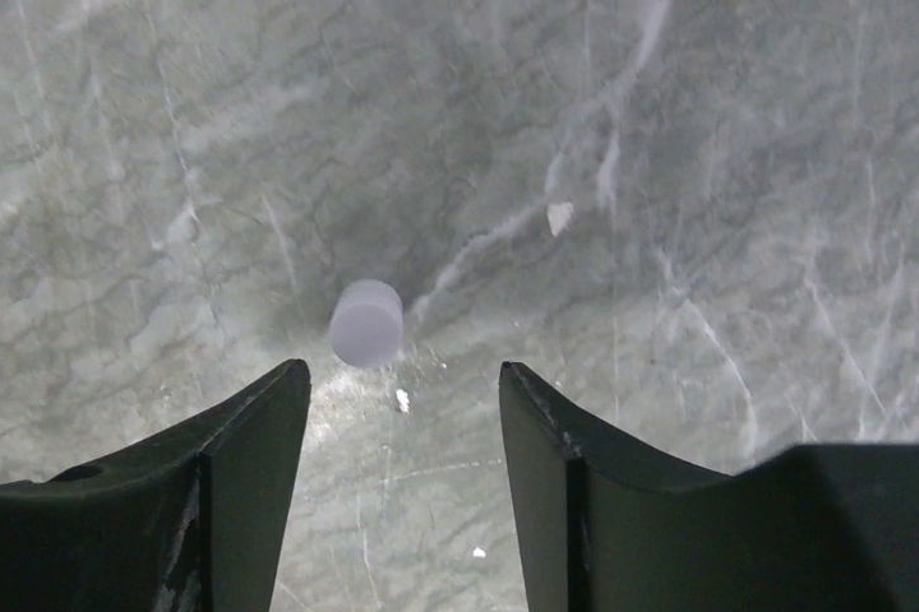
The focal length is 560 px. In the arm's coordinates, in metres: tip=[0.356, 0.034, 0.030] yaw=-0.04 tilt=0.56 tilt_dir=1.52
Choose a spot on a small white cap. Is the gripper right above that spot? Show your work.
Small white cap: pixel (366, 323)
Going straight down, the gripper lands at: (407, 341)
Gap right in the image ≈ -0.011 m
Gap up in the image ≈ 0.013 m
Image right, in the arm's axes = (cos(yaw), sin(yaw)) = (cos(-0.04), sin(-0.04)) = (0.999, -0.040)
Image up, in the arm's axes = (-sin(yaw), cos(yaw)) = (0.040, 0.999)
Move = gap right * image right + gap up * image up = -0.011 * (0.999, -0.040) + 0.013 * (0.040, 0.999) = (-0.010, 0.013) m
New position = tip + move = (0.356, 0.034) + (-0.010, 0.013) = (0.346, 0.047) m
Length of the move = sqrt((-0.010)^2 + 0.013^2) = 0.016 m
Lined up (within 0.02 m)? 0.016 < 0.02, so yes
